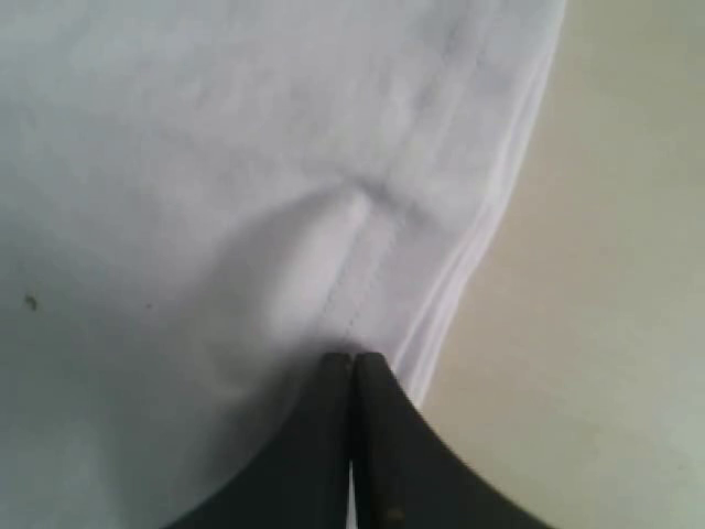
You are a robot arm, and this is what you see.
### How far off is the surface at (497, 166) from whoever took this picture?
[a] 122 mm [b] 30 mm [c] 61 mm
[a] 122 mm

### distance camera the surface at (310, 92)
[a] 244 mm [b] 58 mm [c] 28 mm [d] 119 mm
[d] 119 mm

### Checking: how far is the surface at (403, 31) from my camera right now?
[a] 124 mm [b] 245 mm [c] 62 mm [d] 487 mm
[a] 124 mm

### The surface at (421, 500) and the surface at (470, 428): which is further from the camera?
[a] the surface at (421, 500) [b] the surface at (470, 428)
[b] the surface at (470, 428)

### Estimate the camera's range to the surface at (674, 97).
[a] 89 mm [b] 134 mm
[b] 134 mm

